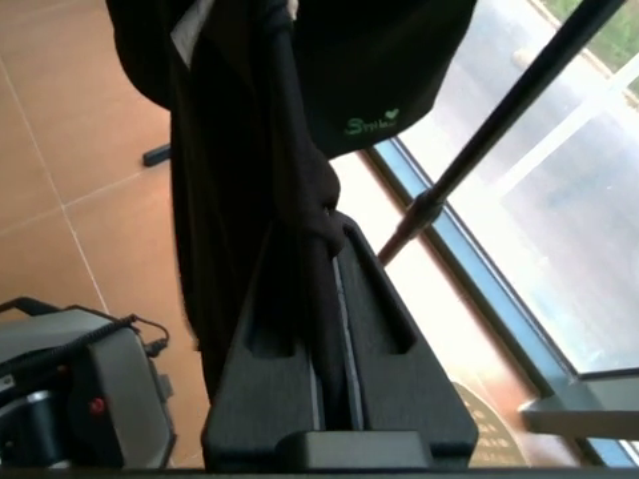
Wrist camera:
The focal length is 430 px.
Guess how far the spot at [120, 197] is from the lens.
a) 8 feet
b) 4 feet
b
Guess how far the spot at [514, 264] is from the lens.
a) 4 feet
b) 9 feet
a
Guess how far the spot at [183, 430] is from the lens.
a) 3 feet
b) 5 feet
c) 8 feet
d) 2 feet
a
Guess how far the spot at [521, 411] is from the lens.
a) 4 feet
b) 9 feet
a
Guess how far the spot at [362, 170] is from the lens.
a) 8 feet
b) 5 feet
b
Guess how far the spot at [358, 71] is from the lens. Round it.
2 feet
